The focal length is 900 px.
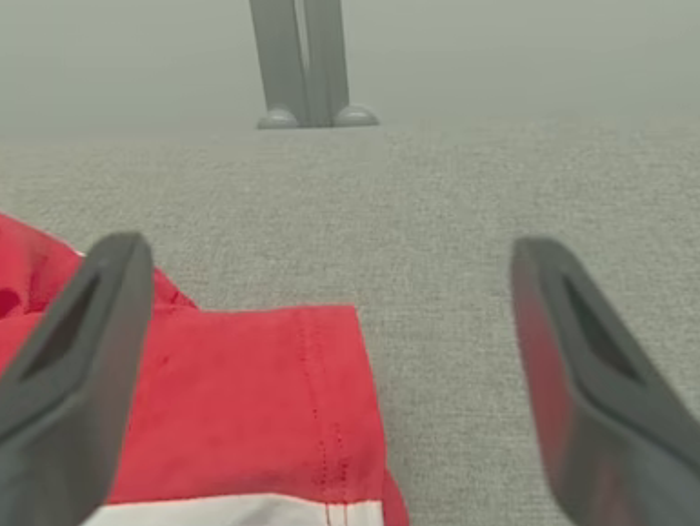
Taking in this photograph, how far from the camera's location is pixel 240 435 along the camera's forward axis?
24.6cm

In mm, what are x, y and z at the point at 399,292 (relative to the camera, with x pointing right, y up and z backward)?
(18, -11, -351)

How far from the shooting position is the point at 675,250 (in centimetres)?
36.5

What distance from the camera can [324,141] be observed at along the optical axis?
0.472 m

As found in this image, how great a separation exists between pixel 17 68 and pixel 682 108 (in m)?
0.594

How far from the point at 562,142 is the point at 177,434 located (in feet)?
0.911

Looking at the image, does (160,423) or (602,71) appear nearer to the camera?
(160,423)

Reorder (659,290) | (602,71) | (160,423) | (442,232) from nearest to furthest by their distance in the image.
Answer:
1. (160,423)
2. (659,290)
3. (442,232)
4. (602,71)

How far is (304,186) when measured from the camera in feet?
1.398

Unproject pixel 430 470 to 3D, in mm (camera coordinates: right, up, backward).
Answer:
(24, -63, -281)

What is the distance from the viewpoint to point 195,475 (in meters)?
0.236

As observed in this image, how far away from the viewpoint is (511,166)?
43.3cm

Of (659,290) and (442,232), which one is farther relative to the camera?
(442,232)

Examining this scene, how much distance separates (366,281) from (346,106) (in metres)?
0.466

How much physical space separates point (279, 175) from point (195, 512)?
23.2 centimetres

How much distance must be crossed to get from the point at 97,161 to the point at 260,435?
0.267m

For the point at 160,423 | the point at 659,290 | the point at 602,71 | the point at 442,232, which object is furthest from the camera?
the point at 602,71

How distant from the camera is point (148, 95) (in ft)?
2.668

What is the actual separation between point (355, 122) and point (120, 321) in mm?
722

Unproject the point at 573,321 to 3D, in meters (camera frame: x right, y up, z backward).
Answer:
(0.023, -0.006, -0.097)

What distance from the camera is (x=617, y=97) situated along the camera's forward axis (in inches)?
29.88

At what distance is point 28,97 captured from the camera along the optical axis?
826 mm
